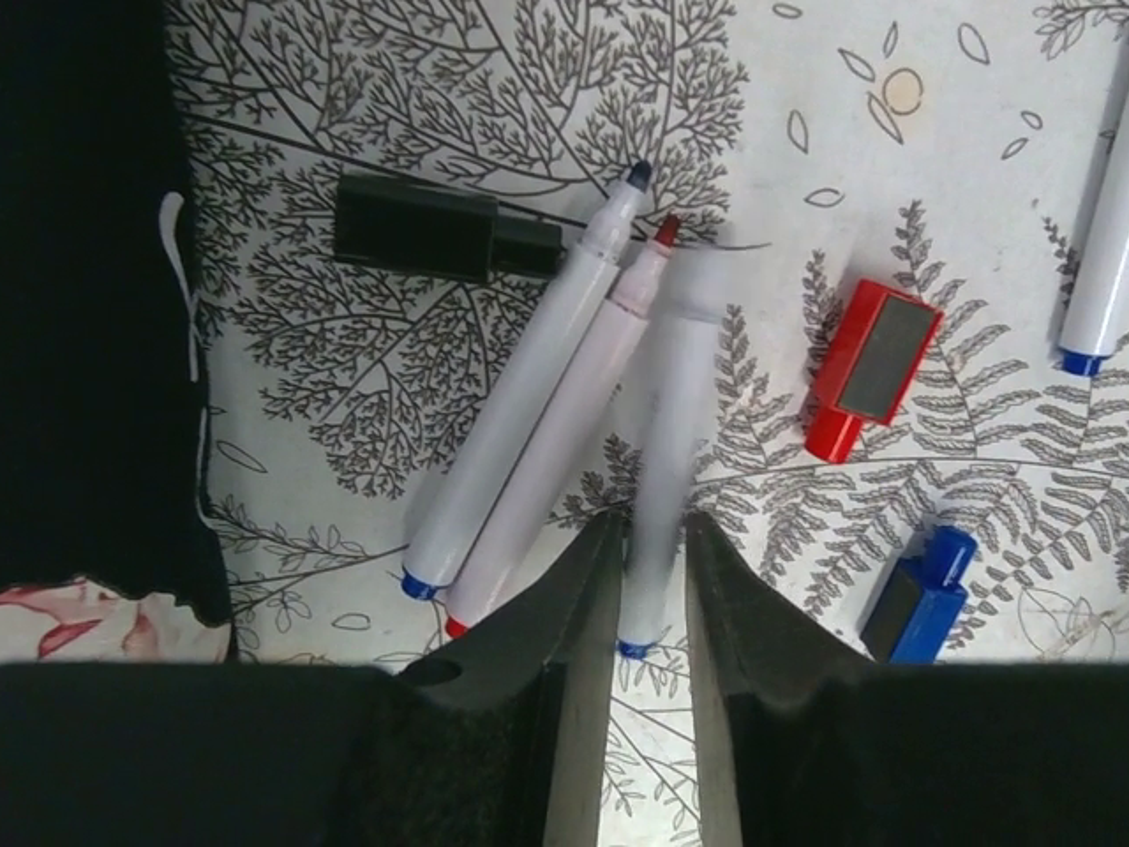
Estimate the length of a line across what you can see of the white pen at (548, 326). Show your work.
Real size ≈ 8.6 cm
Edges: (407, 592), (636, 162)
Size in the image = √((636 − 407)² + (592 − 162)²) = 487 px
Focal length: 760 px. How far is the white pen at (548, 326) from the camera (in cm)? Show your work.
Distance = focal length × real size / size in the image = 760 × 8.6 / 487 = 13.4 cm
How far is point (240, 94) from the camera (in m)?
0.111
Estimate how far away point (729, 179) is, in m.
0.129
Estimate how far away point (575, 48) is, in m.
0.117
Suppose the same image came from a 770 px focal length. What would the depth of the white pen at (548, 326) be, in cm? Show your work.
Distance = focal length × real size / size in the image = 770 × 8.6 / 487 = 13.6 cm
